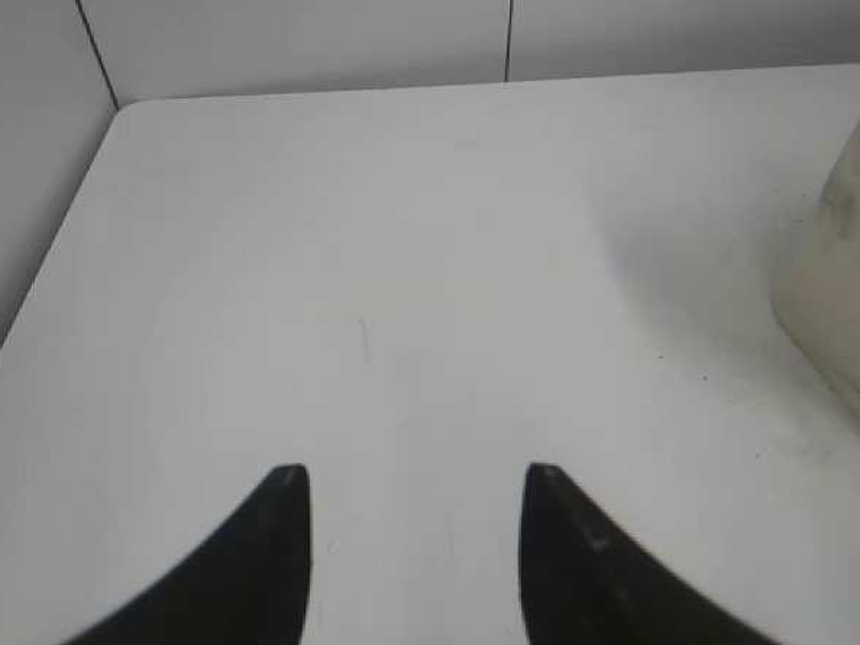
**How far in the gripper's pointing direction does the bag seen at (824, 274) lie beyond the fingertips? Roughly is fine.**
0.27 m

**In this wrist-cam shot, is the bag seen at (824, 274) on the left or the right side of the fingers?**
right

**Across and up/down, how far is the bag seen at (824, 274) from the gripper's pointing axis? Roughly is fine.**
right: 0.23 m; down: 0.04 m

